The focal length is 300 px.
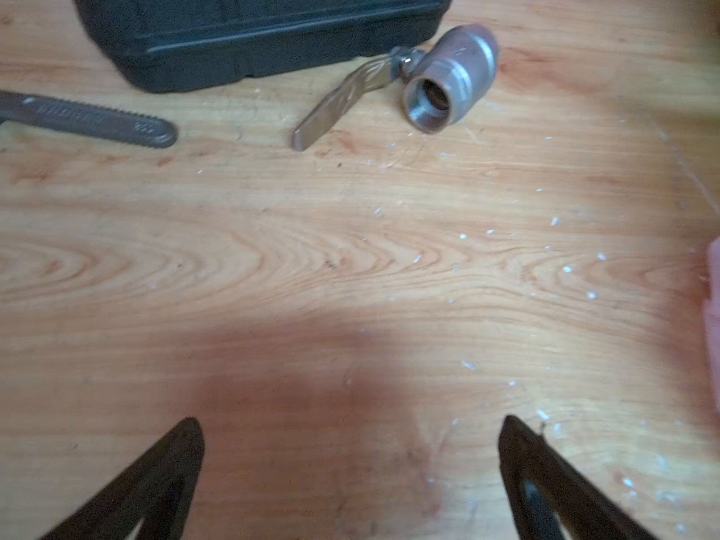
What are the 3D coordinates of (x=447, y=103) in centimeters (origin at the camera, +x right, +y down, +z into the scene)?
(5.8, -10.5, 20.5)

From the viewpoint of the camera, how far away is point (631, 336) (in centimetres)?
17.6

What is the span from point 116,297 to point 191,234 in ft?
0.150

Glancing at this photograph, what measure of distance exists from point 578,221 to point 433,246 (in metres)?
0.102

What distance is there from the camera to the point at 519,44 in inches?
10.92

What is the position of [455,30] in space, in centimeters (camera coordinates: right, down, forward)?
(6.1, -14.5, 19.6)

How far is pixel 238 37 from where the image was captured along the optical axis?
181 millimetres

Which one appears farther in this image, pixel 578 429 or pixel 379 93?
pixel 379 93

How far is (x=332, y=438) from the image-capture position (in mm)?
137

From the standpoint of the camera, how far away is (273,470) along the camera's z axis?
0.423ft

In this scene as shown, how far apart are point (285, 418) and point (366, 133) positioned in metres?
0.173

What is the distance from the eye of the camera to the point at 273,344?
0.486ft

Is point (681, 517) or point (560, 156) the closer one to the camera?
point (681, 517)

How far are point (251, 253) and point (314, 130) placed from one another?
3.41 inches

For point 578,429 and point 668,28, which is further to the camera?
point 668,28

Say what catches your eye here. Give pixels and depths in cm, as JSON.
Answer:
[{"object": "angled metal bar", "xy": [48, 116], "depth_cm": 16.8}]

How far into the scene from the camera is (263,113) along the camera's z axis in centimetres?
20.5

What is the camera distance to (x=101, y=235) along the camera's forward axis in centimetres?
15.7
